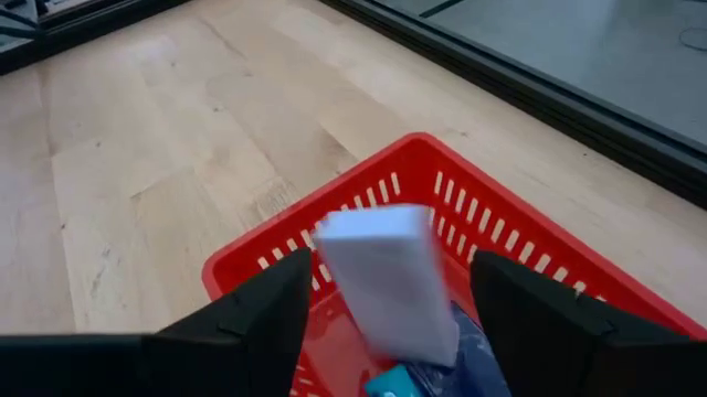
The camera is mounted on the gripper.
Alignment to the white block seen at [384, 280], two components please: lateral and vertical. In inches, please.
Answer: 0.1 in left / 0.2 in down
